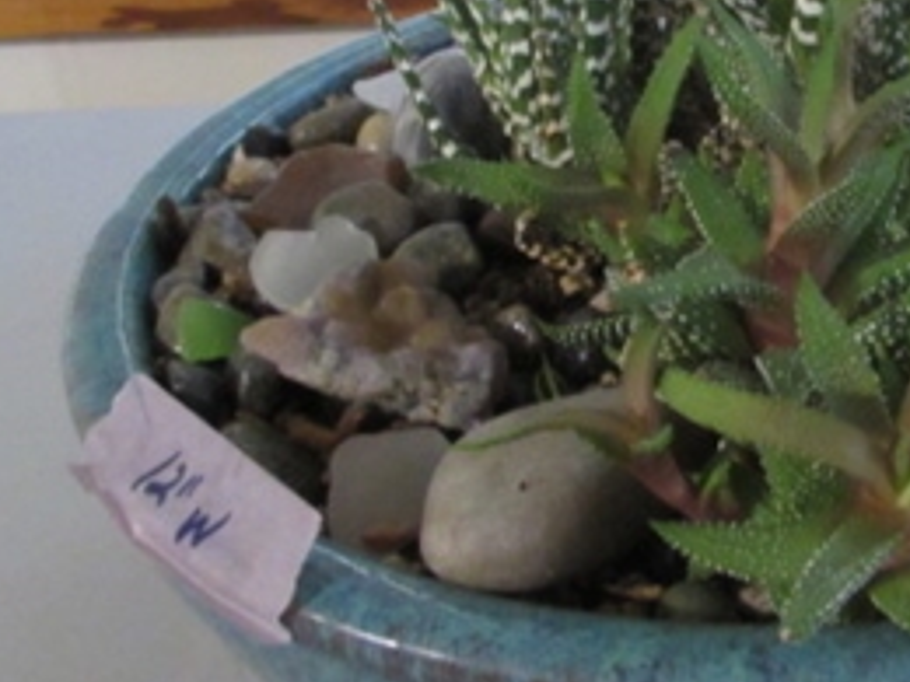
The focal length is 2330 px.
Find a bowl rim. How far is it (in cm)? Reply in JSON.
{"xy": [873, 655], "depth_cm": 44.8}
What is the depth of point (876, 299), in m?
0.492
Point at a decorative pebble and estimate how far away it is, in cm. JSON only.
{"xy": [390, 347], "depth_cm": 55.4}
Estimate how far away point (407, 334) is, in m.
0.558
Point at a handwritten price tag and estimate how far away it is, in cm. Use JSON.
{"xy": [201, 508], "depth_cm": 49.1}
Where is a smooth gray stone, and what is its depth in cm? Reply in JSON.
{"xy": [530, 512], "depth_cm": 48.5}
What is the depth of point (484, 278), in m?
0.603
